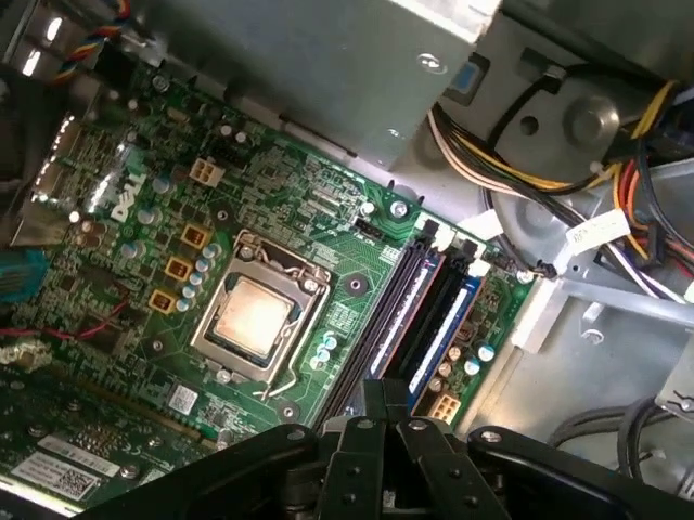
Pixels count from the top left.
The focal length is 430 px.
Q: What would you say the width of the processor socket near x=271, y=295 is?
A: 50 mm
